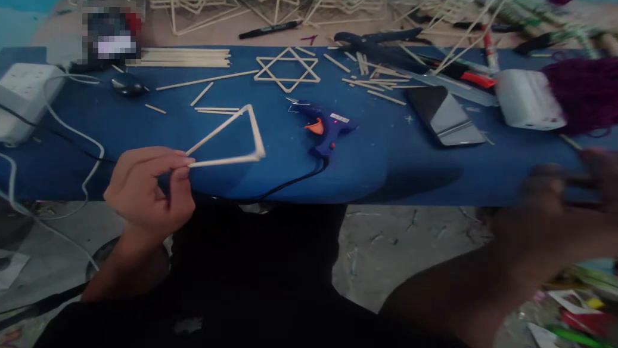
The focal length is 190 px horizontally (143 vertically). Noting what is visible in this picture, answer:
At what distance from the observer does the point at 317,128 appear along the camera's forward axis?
319 millimetres

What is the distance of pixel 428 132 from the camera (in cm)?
40.4

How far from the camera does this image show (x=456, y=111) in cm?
44.3

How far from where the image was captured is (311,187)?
327 mm

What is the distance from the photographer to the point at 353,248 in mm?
1190

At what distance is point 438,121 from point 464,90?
11.6 centimetres

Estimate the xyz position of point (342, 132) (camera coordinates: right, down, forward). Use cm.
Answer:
(4.8, -8.7, 33.7)

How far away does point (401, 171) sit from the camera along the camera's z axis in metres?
0.360

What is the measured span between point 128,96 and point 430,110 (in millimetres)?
527

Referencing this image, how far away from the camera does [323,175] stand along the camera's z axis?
1.036ft

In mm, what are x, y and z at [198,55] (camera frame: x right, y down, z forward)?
(-202, -300, 313)

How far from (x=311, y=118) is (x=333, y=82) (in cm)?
11.7

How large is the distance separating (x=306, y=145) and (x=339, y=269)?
1.074 m

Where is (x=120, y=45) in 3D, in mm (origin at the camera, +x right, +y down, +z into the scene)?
(-354, -337, 272)

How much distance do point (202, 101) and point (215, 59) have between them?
12.8cm

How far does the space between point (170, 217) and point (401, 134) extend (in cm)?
38.2

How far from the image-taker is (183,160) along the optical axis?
146mm

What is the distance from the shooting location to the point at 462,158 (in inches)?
15.83
